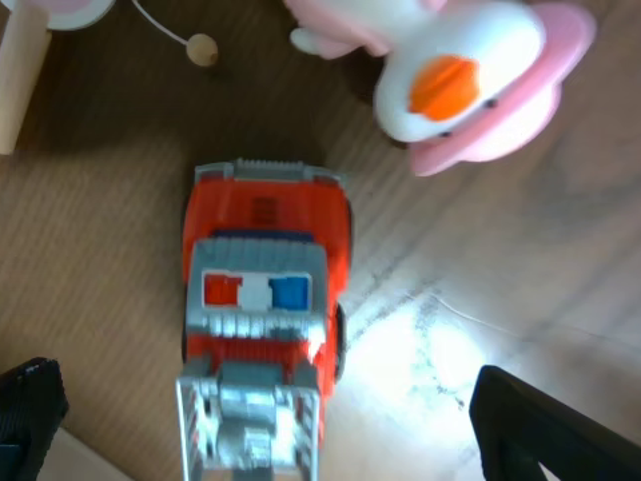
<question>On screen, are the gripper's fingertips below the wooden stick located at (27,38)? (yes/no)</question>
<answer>yes</answer>
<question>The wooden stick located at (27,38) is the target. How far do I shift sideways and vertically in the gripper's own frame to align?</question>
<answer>89 mm left / 73 mm up</answer>
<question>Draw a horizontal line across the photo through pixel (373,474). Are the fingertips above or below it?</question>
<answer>above</answer>
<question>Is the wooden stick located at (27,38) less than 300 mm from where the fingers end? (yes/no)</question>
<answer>yes</answer>
